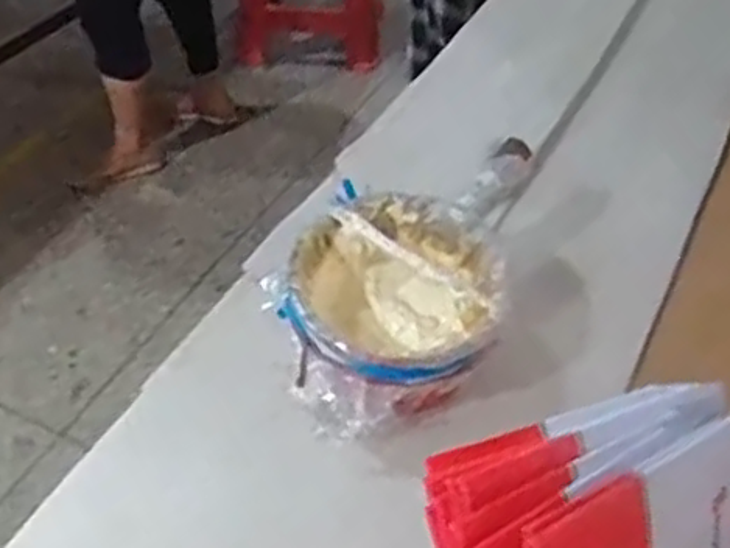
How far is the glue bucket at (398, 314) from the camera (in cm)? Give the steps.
Opposite edges: (382, 192), (382, 429)
Real span ≈ 20.9 cm
Apparent span = 429 - 192 = 237 px
Focal length ≈ 920 px
Depth = focal length × real span / apparent span = 920 × 20.9 / 237 = 81.1 cm
